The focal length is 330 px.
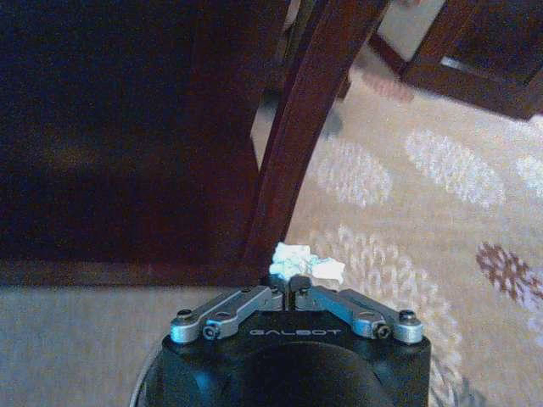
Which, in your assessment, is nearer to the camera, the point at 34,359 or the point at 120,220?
the point at 34,359

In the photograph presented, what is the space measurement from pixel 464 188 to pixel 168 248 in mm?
1107

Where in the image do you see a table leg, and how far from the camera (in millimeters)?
(296, 128), 477 millimeters

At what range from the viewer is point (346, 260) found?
81.4 centimetres

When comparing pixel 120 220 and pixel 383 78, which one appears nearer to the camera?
pixel 120 220

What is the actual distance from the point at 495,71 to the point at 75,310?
2.150 meters

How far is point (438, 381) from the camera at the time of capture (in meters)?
0.676

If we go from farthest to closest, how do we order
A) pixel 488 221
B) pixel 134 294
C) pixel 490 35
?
pixel 490 35 → pixel 488 221 → pixel 134 294

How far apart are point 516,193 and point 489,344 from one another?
821mm

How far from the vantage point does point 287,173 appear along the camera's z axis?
0.523m

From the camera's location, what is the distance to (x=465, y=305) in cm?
83.7

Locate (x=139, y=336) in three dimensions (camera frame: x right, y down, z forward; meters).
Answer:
(-0.229, 0.233, 0.587)

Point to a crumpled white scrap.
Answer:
(305, 264)

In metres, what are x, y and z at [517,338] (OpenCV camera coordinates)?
(0.617, 0.331, 0.815)

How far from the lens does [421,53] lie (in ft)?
5.596

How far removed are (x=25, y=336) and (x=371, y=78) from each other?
5.702 feet

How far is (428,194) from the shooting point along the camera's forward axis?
44.53 inches

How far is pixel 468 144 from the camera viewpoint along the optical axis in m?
1.515

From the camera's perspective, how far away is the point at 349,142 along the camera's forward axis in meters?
1.212
